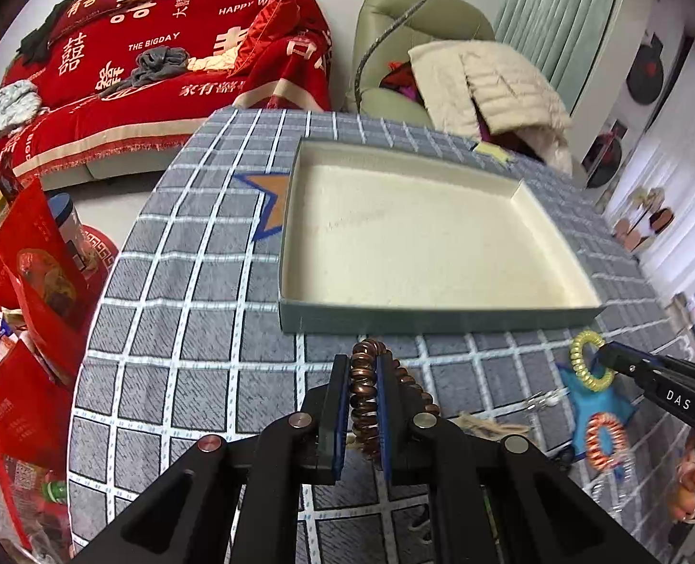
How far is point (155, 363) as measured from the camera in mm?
147

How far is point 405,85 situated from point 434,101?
0.24 metres

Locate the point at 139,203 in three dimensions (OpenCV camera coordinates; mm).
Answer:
(-867, -326, 975)

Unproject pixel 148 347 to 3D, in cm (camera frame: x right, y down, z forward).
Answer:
(-12.6, 4.0, 15.2)

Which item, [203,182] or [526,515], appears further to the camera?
[203,182]

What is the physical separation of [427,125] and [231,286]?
0.66 meters

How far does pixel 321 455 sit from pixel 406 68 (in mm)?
1148

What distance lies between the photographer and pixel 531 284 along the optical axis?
24.6 cm

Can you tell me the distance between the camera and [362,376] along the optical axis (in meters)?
0.12

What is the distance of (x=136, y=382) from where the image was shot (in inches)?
5.43

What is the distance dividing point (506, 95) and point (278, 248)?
728 mm

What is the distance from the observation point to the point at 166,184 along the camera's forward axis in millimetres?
248

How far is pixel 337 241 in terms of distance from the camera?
235 millimetres

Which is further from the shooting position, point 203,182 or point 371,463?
point 203,182

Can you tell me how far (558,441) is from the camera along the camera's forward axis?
150 mm

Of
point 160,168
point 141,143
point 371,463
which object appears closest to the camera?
point 371,463

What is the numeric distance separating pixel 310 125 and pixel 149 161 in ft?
3.02

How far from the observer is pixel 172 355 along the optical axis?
0.15 meters

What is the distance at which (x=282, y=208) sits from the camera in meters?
0.25

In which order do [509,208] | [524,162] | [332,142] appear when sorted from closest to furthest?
[332,142] → [509,208] → [524,162]

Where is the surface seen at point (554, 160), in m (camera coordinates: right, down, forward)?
(0.627, -0.381, 0.687)

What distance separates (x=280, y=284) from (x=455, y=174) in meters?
0.27

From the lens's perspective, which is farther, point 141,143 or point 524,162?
point 141,143
